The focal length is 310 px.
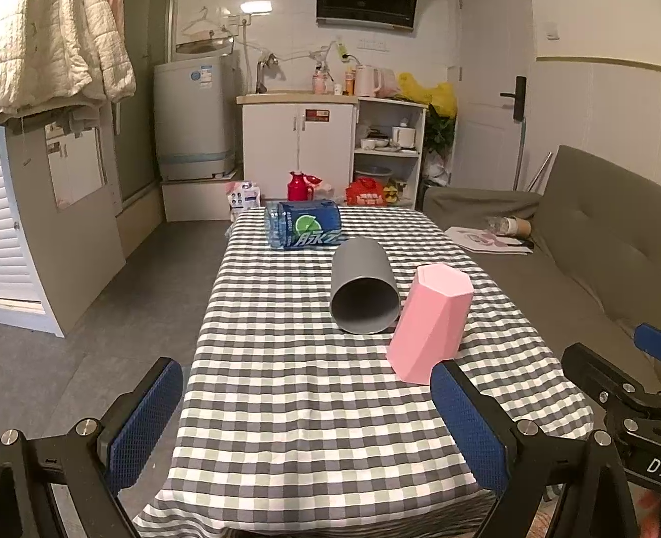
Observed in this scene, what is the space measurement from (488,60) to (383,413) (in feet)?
7.09

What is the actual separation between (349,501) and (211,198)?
1982 mm

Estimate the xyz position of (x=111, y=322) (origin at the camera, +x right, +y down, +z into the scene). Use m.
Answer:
(-0.856, 0.210, 0.999)

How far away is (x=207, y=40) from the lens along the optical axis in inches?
67.36

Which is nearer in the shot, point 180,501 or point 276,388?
point 180,501

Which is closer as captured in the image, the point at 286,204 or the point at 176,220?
the point at 286,204

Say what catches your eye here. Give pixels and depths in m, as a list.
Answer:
- table (297, 414): 0.231 m

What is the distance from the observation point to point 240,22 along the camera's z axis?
5.665ft

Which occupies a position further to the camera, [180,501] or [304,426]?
[304,426]

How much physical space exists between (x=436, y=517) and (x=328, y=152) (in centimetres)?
197.8

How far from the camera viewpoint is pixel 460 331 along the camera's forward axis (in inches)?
9.66

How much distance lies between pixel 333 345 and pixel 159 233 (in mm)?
1822

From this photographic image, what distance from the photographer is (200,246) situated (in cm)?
159.9

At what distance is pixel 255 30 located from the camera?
1774 millimetres

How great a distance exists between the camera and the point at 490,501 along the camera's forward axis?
0.602 ft

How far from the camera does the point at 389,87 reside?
1909 mm

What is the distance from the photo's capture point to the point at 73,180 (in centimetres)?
91.9

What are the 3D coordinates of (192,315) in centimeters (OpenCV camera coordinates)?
(-52.2, 17.8, 109.6)
